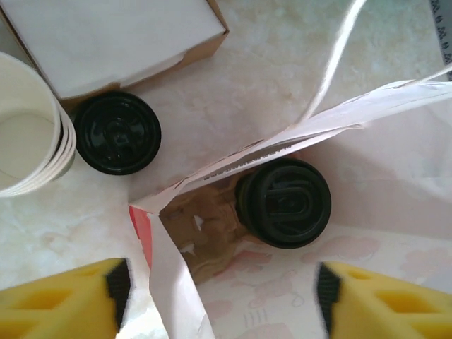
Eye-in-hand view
> In the frame, are the gripper jaws left or right of the takeout coffee?
left
> If the robot's other arm moved the stacked cups into line with this gripper, toward which side of the image would it move it?
right
> Picture the gripper moving 0.39 m forward the way it points: would its fingertips end up short of the stacked cups? Return a boolean.
false
> Should the takeout coffee go down or up in the frame in order to reach the stacked cups?
up
